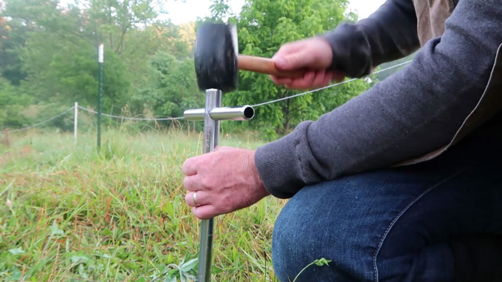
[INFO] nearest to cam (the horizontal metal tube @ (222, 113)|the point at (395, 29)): the horizontal metal tube @ (222, 113)
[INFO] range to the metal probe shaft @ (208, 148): 73.1 cm
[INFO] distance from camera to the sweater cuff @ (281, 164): 64.6 cm
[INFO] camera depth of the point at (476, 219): 65.2 cm
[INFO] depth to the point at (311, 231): 63.7 cm
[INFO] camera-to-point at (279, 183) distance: 65.5 cm
